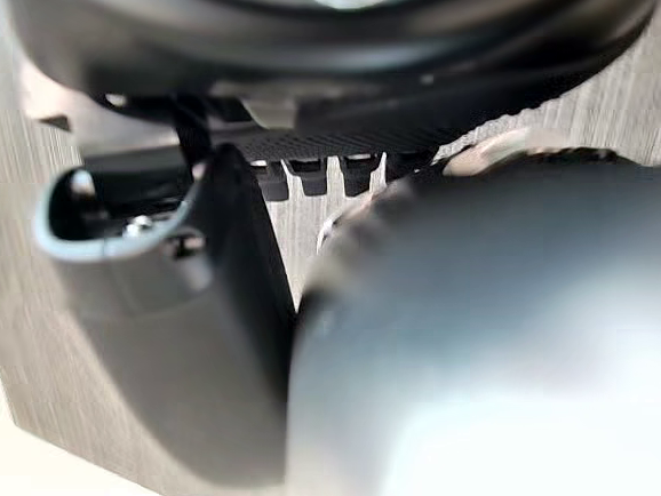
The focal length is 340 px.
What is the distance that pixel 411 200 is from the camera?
0.07 metres

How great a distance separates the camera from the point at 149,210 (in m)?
0.05

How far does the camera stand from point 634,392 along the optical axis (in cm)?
4.2

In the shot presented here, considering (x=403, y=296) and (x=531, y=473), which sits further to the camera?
(x=403, y=296)

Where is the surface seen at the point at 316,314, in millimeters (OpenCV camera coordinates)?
(-3, 13, 69)

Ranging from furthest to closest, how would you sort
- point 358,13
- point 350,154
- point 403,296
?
point 350,154 > point 403,296 > point 358,13

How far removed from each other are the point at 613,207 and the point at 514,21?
32 mm

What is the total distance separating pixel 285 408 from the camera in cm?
6.8

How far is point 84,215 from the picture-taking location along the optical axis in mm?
51

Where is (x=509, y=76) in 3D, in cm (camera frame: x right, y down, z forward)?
(2.6, -2.5, 5.0)

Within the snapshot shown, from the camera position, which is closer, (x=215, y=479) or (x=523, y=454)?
(x=523, y=454)

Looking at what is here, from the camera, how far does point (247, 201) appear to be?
0.202ft

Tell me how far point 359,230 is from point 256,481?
55 mm

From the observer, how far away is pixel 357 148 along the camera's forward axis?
0.285 feet

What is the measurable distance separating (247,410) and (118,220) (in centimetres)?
3.9

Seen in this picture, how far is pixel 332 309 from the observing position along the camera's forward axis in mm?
67

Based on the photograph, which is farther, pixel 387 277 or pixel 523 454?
pixel 387 277

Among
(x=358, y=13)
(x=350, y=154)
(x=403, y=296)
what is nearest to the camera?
(x=358, y=13)

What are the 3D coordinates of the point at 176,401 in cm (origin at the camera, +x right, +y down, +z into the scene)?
(-2.6, 2.6, 5.8)

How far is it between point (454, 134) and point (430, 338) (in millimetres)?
43

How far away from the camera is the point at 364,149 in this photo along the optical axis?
0.09m

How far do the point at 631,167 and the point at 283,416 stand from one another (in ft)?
0.25
